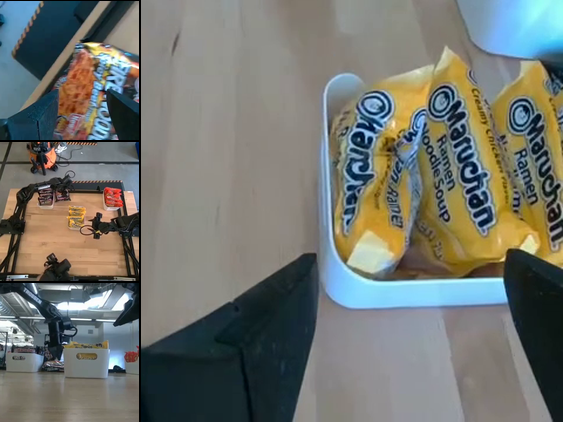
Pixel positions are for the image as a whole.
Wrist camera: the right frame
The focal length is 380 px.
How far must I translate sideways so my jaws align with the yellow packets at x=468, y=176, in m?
That's 0.042 m to the right.
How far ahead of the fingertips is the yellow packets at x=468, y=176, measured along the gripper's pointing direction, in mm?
110 mm or so.
